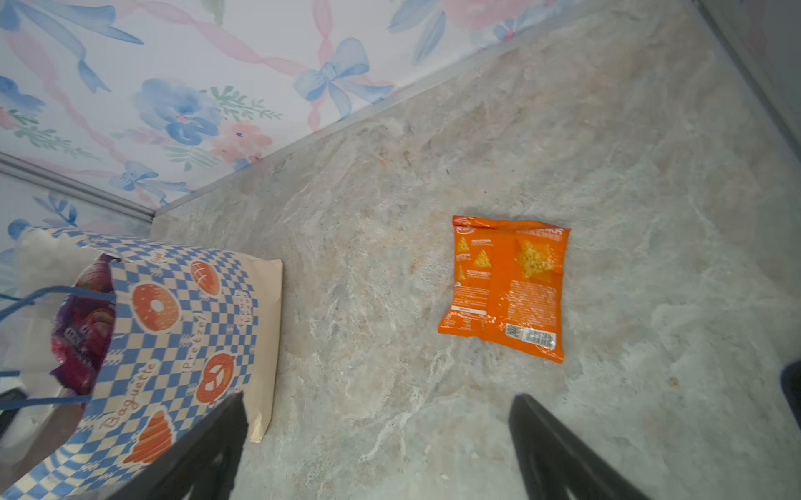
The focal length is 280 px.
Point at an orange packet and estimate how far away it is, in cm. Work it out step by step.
Location: (510, 256)
Endpoints: (500, 344), (517, 222)
Span in the image = √((517 − 500)² + (344 − 222)²) = 123 px
Physical span ≈ 13.6 cm
Distance = focal length × physical span / span in the image = 280 × 13.6 / 123 = 31.0 cm
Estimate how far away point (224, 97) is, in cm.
51.5
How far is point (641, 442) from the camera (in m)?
0.26
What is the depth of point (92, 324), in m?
0.33
